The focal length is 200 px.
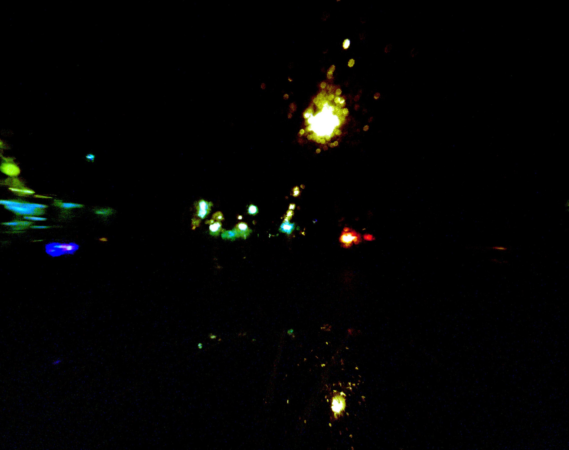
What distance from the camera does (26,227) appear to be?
13.3 feet

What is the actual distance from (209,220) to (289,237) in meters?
14.8

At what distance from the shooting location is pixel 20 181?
3450mm

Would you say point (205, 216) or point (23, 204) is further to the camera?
point (205, 216)

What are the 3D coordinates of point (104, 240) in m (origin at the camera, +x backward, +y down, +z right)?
(-5.95, 0.40, -5.40)

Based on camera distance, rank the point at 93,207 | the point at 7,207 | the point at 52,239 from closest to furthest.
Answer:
the point at 7,207, the point at 52,239, the point at 93,207

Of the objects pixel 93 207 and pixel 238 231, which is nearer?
pixel 93 207

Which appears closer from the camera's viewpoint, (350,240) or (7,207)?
(7,207)

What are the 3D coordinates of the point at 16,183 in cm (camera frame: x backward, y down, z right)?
(-344, -75, -462)

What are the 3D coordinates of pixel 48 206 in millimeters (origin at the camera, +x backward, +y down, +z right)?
(-4094, -426, -4859)

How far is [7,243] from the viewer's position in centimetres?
377

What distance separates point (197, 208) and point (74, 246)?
17.0 meters

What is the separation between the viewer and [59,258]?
4.63 metres

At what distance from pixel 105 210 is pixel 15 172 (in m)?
2.14

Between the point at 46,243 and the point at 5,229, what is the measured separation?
0.62m

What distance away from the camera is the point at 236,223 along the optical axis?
78.2 feet

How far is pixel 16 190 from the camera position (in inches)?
133

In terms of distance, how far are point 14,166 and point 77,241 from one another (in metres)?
2.83

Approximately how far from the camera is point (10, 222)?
156 inches

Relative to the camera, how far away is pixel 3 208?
143 inches

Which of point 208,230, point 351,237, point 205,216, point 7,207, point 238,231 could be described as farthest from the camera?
point 238,231

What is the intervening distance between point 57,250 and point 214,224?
1732 centimetres

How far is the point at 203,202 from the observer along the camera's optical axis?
21.3 meters
